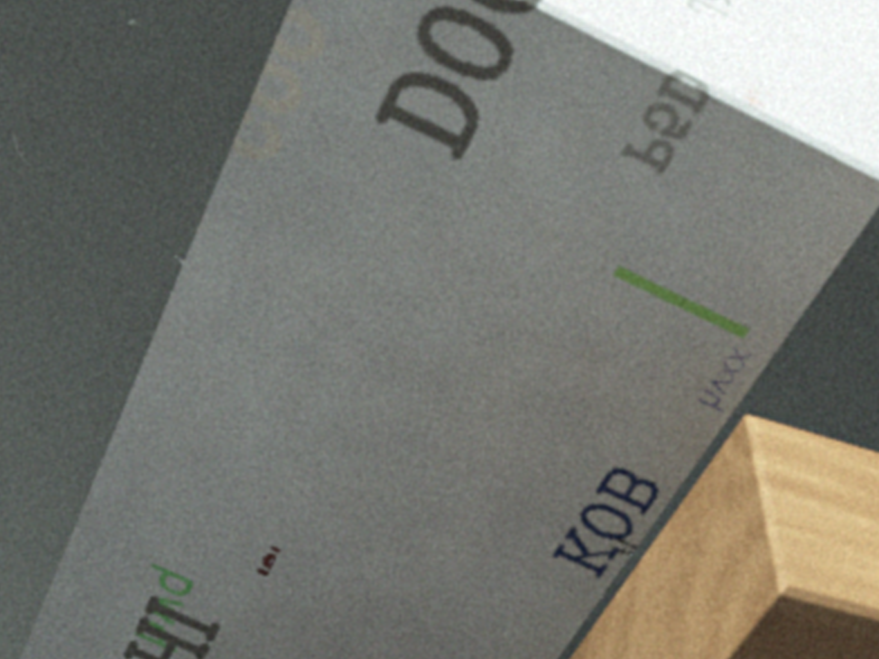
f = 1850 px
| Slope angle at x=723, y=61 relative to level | 0 deg |
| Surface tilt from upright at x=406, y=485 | 0 deg |
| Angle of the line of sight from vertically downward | 52 deg |
